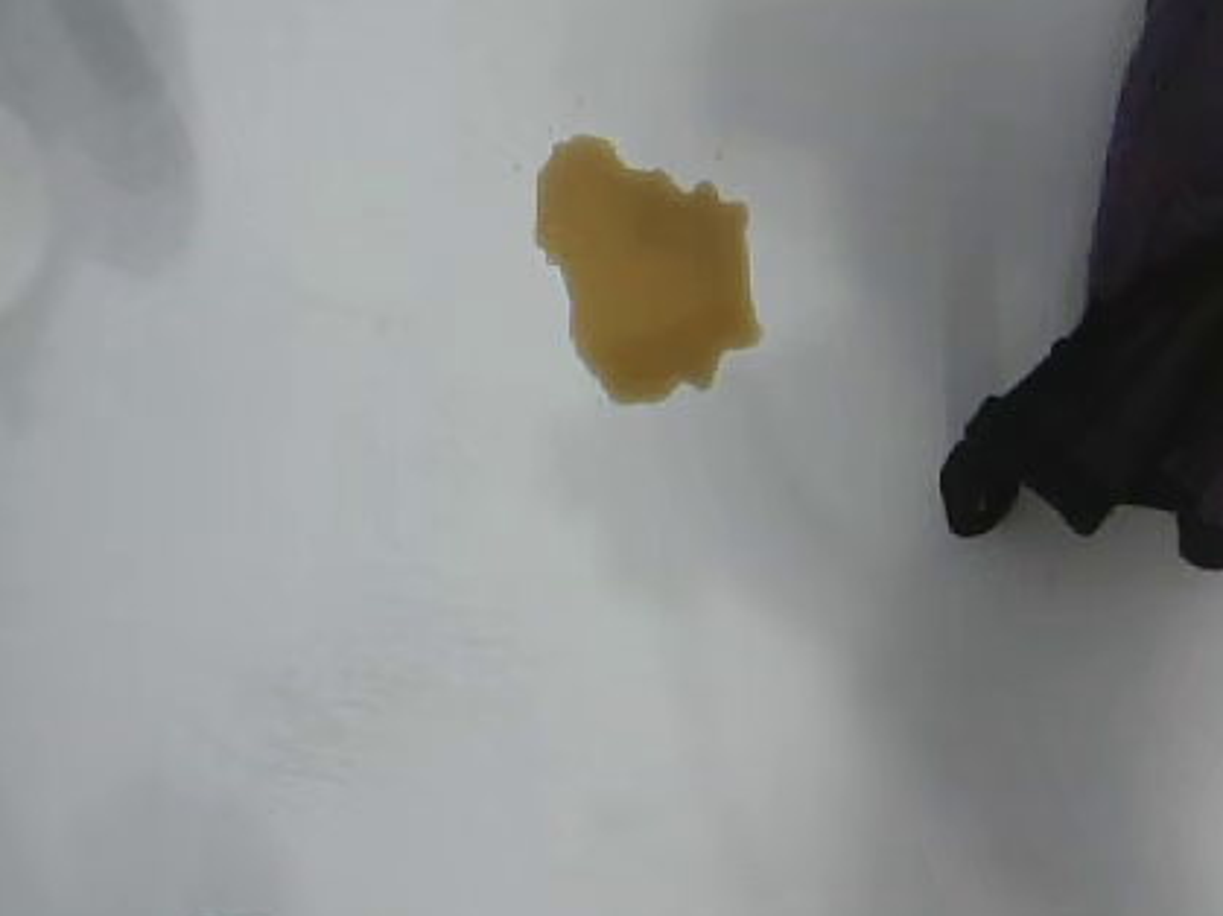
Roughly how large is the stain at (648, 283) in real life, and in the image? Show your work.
Real size: about 5.4 cm
Edges: (637, 167), (660, 400)
Apparent size = sqrt((660 - 637)^2 + (400 - 167)^2) = 234 px
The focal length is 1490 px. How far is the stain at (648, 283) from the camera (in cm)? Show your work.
Distance from the camera = focal length * real size / apparent size = 1490 * 5.4 / 234 = 34.4 cm
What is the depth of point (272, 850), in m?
0.458
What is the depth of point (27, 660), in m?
0.523
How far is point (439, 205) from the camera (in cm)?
38.8
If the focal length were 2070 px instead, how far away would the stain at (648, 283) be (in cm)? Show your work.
Distance from the camera = focal length * real size / apparent size = 2070 * 5.4 / 234 = 47.8 cm
